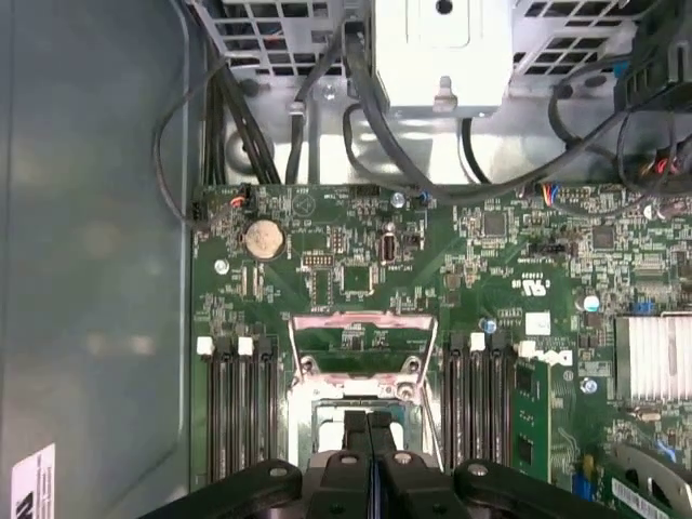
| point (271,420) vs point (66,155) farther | Point (271,420). |
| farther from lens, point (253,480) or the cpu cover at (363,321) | The cpu cover at (363,321). |
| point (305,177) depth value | 247 millimetres. |
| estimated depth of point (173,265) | 214 millimetres. |
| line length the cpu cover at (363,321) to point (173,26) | 176 millimetres. |
